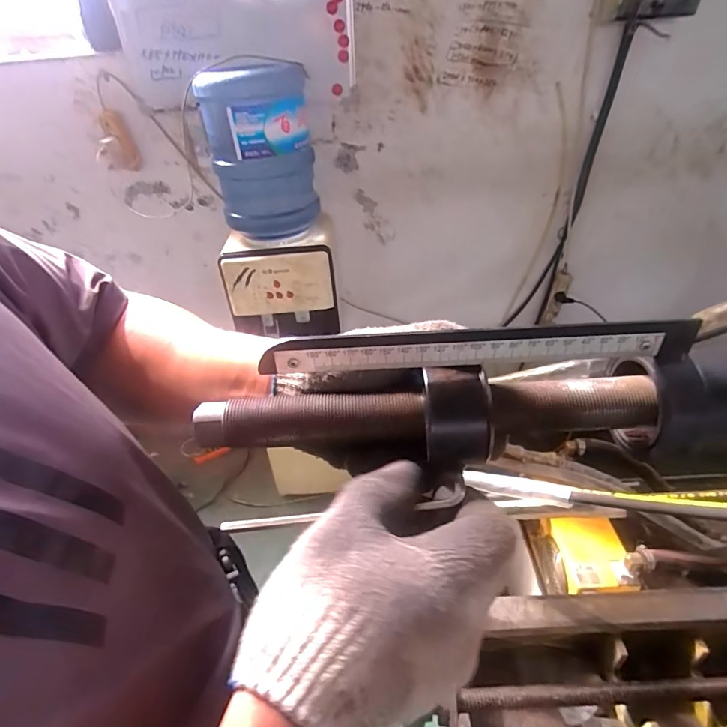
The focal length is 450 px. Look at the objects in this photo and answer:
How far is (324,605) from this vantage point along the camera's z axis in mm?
194

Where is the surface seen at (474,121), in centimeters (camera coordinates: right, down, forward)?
(30.8, -67.2, 125.7)

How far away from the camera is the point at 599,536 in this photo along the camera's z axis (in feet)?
3.203

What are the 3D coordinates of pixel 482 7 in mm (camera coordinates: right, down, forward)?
(289, -864, 1102)

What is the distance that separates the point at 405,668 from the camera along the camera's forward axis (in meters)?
0.191

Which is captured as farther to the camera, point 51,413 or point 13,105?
point 13,105

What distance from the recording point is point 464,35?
1.134 m

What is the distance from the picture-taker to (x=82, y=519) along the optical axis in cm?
21.2

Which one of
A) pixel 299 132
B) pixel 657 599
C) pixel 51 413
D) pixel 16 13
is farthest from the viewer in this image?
pixel 16 13

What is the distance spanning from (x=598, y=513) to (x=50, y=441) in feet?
2.206

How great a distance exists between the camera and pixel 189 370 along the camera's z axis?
34.6cm

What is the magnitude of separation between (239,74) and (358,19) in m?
0.361

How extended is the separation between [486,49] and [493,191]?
0.362 m

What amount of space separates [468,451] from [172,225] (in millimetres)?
1531

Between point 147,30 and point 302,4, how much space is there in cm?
39.1

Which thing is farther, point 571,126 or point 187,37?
point 571,126

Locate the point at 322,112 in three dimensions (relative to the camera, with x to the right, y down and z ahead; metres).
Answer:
(-0.112, -0.691, 1.247)

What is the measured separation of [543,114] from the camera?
123.4cm

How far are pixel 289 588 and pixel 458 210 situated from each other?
4.484ft

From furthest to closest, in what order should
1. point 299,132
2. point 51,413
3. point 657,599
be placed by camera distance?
point 299,132 > point 657,599 > point 51,413

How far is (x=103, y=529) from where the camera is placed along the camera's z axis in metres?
0.223

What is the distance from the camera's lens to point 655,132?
4.114ft

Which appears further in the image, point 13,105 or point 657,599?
point 13,105
